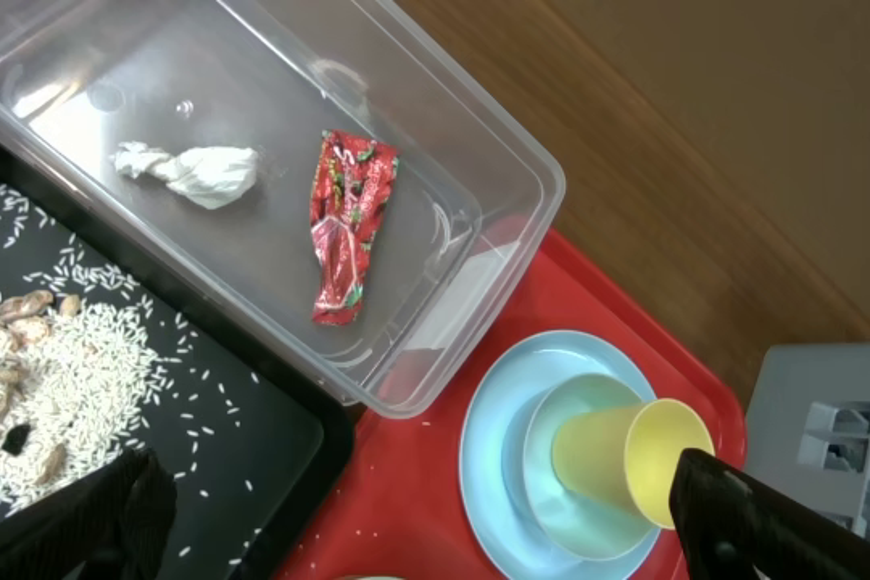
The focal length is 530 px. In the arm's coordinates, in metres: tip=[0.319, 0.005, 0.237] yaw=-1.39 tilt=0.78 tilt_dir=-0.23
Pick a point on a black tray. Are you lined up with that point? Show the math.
Black tray: pixel (287, 445)
Where the gripper would land, going straight down: (268, 435)
Error right in the image ≈ 0.012 m
Error up in the image ≈ -0.005 m
Image right, in the arm's axes = (cos(yaw), sin(yaw)) = (cos(-1.39), sin(-1.39)) = (0.180, -0.984)
Image up, in the arm's axes = (-sin(yaw), cos(yaw)) = (0.984, 0.180)
Move = error right · image right + error up · image up = 0.012 · (0.180, -0.984) + (-0.005) · (0.984, 0.180) = (-0.003, -0.013) m
Target = tip + move = (0.319, 0.005) + (-0.003, -0.013) = (0.316, -0.008) m
Distance to move = √((-0.003)² + (-0.013)²) = 0.013 m
Lined up (within 0.02 m)? 0.013 < 0.02, so yes
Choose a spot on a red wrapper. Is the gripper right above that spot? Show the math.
Red wrapper: pixel (355, 174)
Where the gripper would land, going straight down: (268, 435)
Error right in the image ≈ 0.042 m
Error up in the image ≈ 0.173 m
Image right, in the arm's axes = (cos(yaw), sin(yaw)) = (cos(-1.39), sin(-1.39)) = (0.180, -0.984)
Image up, in the arm's axes = (-sin(yaw), cos(yaw)) = (0.984, 0.180)
Move = error right · image right + error up · image up = 0.042 · (0.180, -0.984) + 0.173 · (0.984, 0.180) = (0.178, -0.010) m
Target = tip + move = (0.319, 0.005) + (0.178, -0.010) = (0.497, -0.005) m
Distance to move = √(0.178² + (-0.010)²) = 0.178 m
Lined up (within 0.02 m)? 0.178 ≥ 0.02, so no
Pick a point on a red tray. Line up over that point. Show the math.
Red tray: pixel (392, 530)
Where the gripper would land, going straight down: (268, 435)
Error right in the image ≈ 0.082 m
Error up in the image ≈ -0.059 m
Image right, in the arm's axes = (cos(yaw), sin(yaw)) = (cos(-1.39), sin(-1.39)) = (0.180, -0.984)
Image up, in the arm's axes = (-sin(yaw), cos(yaw)) = (0.984, 0.180)
Move = error right · image right + error up · image up = 0.082 · (0.180, -0.984) + (-0.059) · (0.984, 0.180) = (-0.043, -0.091) m
Target = tip + move = (0.319, 0.005) + (-0.043, -0.091) = (0.276, -0.086) m
Distance to move = √((-0.043)² + (-0.091)²) = 0.101 m
Lined up to begin with (within 0.02 m)? 0.101 ≥ 0.02, so no
